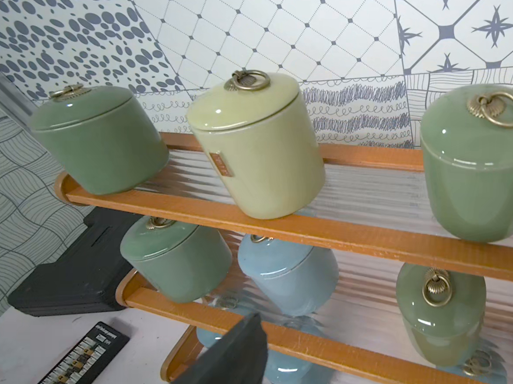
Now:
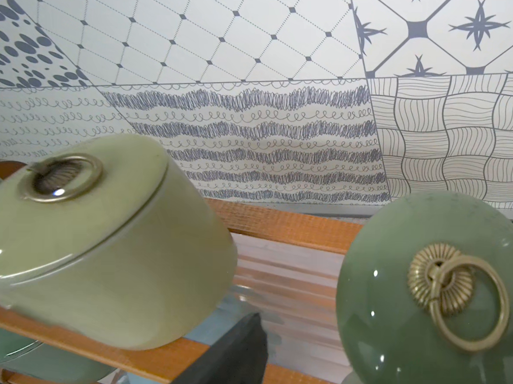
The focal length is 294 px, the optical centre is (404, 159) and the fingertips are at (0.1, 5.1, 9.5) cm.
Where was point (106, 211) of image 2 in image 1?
[269, 101]
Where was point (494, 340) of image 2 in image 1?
out of view
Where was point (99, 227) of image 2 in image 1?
[269, 107]
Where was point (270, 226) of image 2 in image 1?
[346, 154]
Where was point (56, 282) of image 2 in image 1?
[233, 140]
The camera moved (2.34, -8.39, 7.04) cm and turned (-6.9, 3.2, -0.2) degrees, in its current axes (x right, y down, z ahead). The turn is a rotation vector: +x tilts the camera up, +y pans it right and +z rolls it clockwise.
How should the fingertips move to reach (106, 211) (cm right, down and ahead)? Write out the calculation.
Same point in image 1: (269, 101)
Lens distortion: small
With the camera's turn undone = (269, 101) rotated by (6.9, -3.2, 0.2) degrees = (244, 60)
Disparity in y = 60 − 211 = -151 px
Pixels from centre = 60 − 159 = -99 px
Depth = (focal length × move down − pixels from centre × move ahead) / disparity = (294 × (-8.39) − (-99) × 7.04) / (-151) = (-2466.66 − (-696.96)) / (-151) = -1769.7 / (-151) = 11.7 cm
Right of the camera = (x − centre x) × depth / focal length = (106 − 404) × 11.7 / 294 = -11.9 cm
Down from the camera = (y − centre y) × depth / focal length = (211 − 159) × 11.7 / 294 = 2.1 cm
From the fingertips = (right, down, depth) − fingertips = (-11.9, 2.1, 11.7) − (0.1, 5.1, 9.5) = (-12.0, -3.0, 2.2) cm
Between the fingers? no
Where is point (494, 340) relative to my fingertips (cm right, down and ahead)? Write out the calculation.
Same point in image 1: out of view, so can't triangulate
Estimated depth ≈ 8.4 cm
Right of the camera ≈ 2.6 cm
Down from the camera ≈ 4.8 cm
From the fingertips = (right, down, depth) − fingertips = (2.6, 4.8, 8.4) − (0.1, 5.1, 9.5) = (2.5, -0.3, -1.1) cm
Between the fingers? maybe
